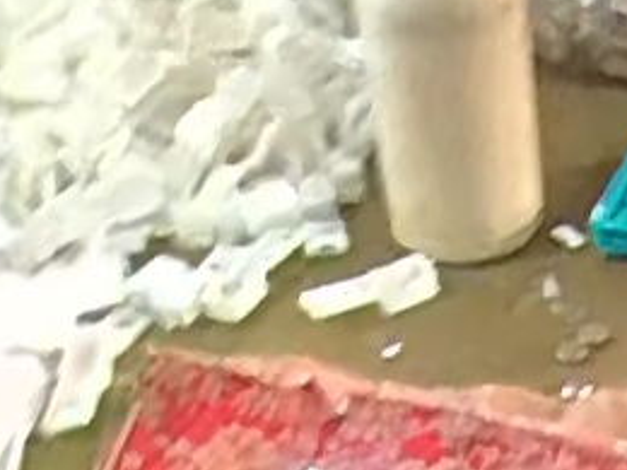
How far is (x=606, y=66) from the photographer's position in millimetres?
714

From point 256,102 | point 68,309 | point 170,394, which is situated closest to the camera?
point 170,394

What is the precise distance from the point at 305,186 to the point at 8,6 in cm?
18.3

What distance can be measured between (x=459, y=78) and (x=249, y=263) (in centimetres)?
13.2

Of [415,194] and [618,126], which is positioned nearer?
[415,194]

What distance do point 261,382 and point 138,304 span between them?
0.289 feet

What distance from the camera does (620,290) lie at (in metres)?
0.579

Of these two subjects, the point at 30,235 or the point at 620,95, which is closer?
the point at 30,235

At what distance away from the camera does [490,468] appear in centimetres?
49.4

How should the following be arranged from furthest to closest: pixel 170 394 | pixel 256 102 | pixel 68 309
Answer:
pixel 256 102 > pixel 68 309 > pixel 170 394

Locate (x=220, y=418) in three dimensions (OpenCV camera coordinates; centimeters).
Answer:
(-3.5, 6.9, 54.3)

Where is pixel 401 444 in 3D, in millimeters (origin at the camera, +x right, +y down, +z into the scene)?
(31, 75, 511)

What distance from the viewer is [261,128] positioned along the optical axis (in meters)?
0.701

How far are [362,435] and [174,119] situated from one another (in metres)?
0.237

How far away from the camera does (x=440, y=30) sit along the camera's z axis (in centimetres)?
55.3

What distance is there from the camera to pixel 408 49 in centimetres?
56.2

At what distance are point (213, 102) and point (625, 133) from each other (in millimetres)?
216

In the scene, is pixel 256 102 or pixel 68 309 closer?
pixel 68 309

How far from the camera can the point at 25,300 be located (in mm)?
637

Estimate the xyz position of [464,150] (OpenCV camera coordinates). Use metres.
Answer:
(0.061, -0.035, 0.586)

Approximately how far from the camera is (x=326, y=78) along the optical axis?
71.6 cm

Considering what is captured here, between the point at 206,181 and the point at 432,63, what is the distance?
0.164 m

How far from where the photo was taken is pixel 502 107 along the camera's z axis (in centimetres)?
58.4
